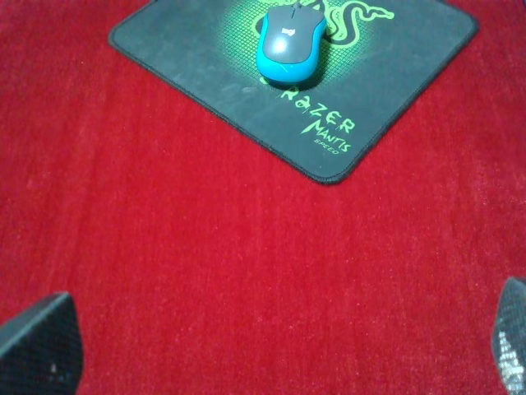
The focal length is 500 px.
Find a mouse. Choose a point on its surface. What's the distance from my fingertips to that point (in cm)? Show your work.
Where the fingertips would meet: pixel (281, 321), depth ≈ 12.4 cm
Mouse: pixel (289, 45), depth ≈ 42.6 cm
Ahead = object depth − fingertip depth = 42.6 − 12.4 = 30.2 cm
Right of the fingertips ≈ 1.5 cm
Down from the fingertips ≈ -16.1 cm
Distance = √(ahead² + right² + down²) = √(30.2² + 1.5² + (-16.1)²) = 34.3 cm
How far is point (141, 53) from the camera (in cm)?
47.0
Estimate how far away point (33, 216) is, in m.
0.388
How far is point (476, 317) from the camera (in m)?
0.104
